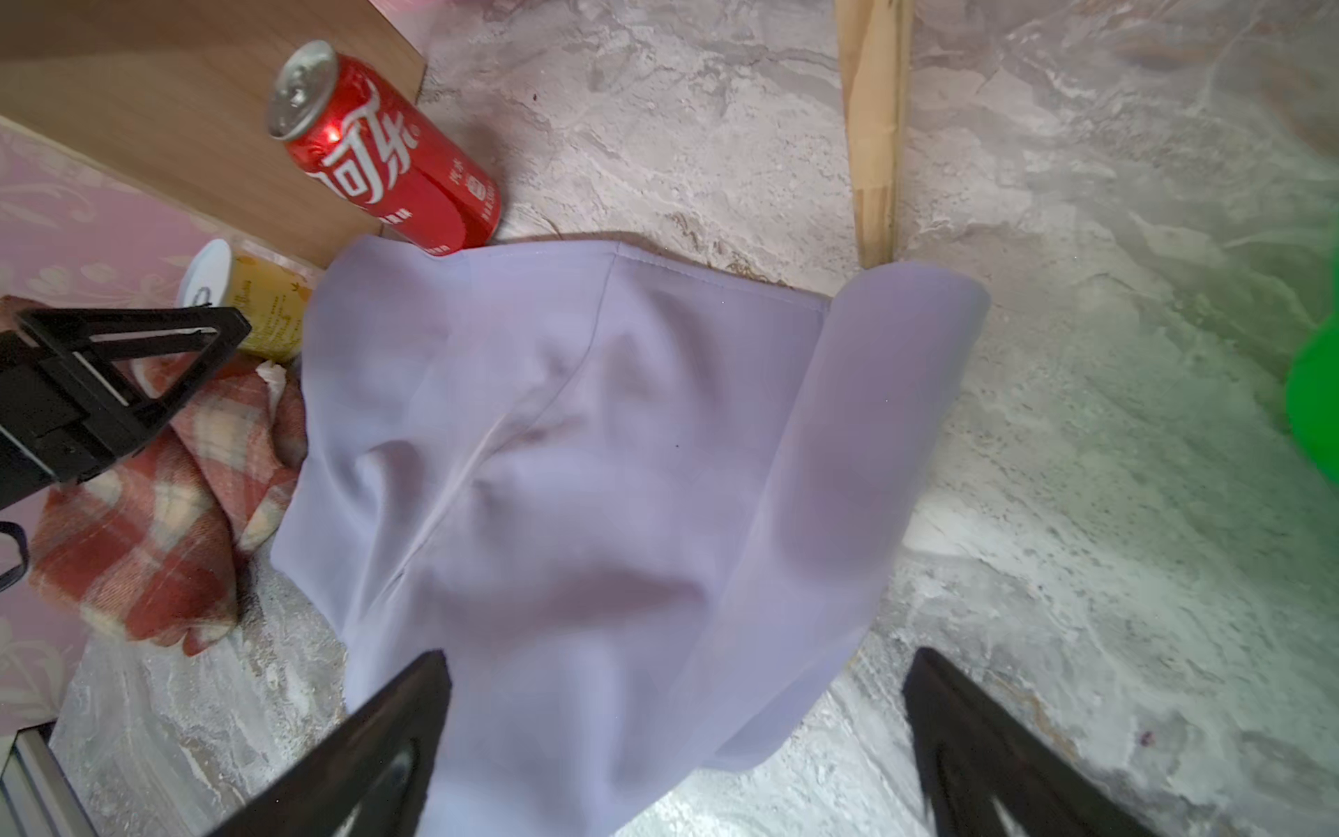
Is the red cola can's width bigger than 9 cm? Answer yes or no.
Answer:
No.
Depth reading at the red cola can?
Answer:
24.0 cm.
